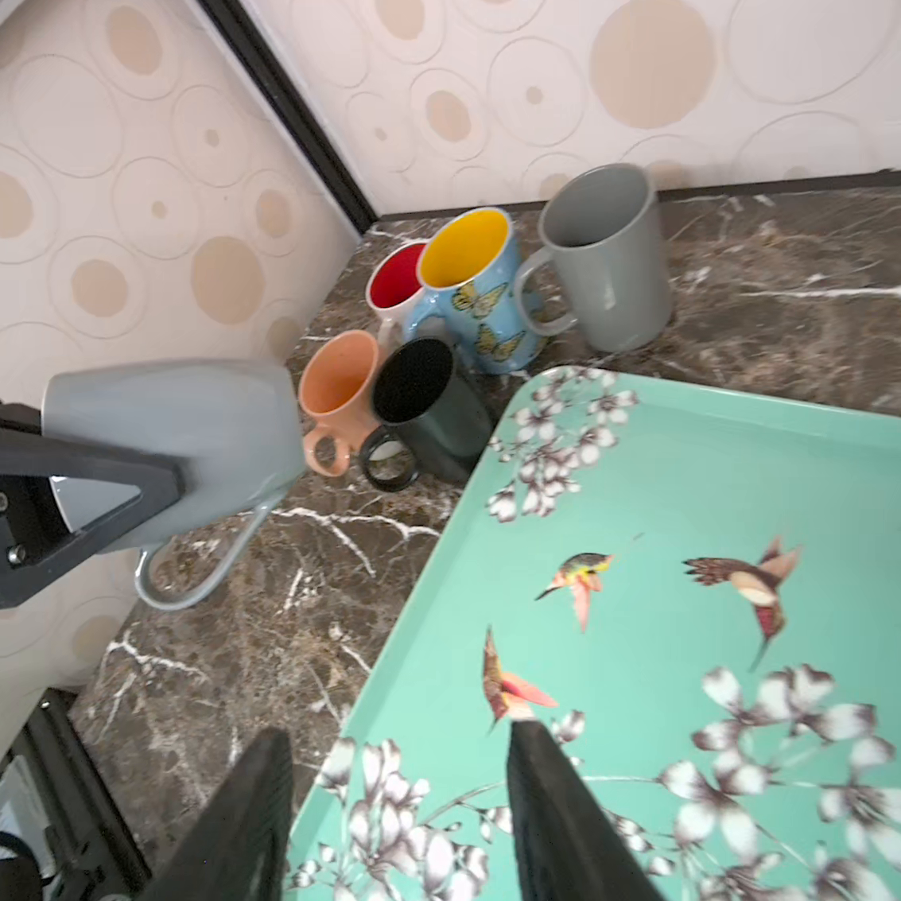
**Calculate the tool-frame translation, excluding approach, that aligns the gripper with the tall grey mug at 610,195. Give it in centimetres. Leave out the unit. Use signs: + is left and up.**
-15.8, 6.7

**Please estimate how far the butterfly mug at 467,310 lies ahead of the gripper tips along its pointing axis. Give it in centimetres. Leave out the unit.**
37.7

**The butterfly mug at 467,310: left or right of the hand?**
right

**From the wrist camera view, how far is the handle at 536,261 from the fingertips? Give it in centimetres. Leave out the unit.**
37.7

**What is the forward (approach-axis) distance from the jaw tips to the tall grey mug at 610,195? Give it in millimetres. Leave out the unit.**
383

